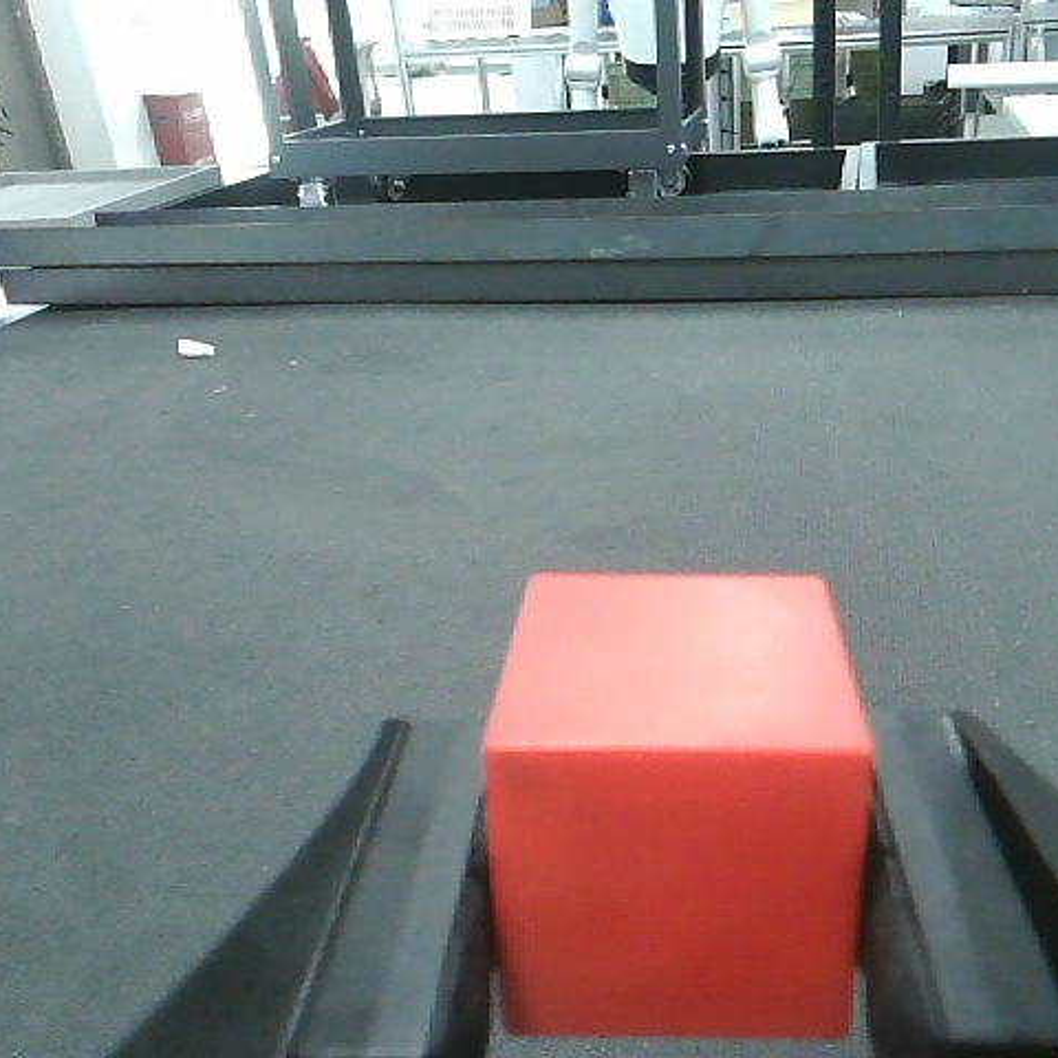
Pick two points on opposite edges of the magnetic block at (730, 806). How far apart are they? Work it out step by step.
True span: about 3.4 cm
Edge pixels: (486, 806), (873, 806)
Apparent span = 873 - 486 = 387 px
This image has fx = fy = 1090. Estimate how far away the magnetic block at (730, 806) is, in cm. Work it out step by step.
Distance = focal length * true span / apparent span = 1090 * 3.4 / 387 = 9.6 cm
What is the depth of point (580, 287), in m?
1.003
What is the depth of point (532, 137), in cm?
163.1
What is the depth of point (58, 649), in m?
0.528
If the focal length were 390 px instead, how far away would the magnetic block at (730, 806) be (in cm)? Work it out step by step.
Distance = focal length * true span / apparent span = 390 * 3.4 / 387 = 3.4 cm
